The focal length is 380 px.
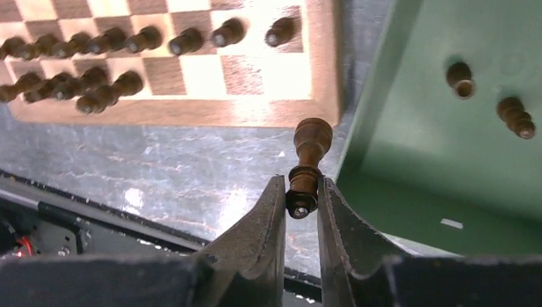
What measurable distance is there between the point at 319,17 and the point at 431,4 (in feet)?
0.242

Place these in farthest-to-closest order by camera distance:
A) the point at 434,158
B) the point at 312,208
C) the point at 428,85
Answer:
the point at 434,158 > the point at 428,85 > the point at 312,208

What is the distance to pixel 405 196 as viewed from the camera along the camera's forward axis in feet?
0.942

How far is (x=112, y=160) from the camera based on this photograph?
378mm

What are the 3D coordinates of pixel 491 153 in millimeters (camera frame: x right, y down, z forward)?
(164, 0, 266)

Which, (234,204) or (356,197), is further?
(234,204)

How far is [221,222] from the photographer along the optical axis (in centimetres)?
37.8

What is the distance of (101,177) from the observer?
0.393 meters

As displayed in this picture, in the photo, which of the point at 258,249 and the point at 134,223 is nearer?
the point at 258,249

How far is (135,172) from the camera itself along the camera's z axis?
14.87 inches

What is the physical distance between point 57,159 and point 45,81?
5.00 inches

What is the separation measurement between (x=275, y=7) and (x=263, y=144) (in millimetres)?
119

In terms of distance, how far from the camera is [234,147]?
33.0 cm

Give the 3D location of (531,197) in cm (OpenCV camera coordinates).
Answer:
(20.0, 3.4, 27.2)

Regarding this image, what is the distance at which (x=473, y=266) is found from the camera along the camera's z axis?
0.032 meters

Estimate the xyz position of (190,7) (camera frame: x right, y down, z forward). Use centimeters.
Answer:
(-5.3, -9.7, 25.4)

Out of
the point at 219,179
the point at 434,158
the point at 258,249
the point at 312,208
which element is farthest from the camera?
the point at 219,179

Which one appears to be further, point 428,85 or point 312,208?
point 428,85

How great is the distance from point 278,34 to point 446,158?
0.518ft

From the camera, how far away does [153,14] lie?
26.5 cm

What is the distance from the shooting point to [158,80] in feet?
0.951

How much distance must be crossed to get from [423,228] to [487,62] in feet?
0.393

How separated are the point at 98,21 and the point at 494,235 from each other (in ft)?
1.069
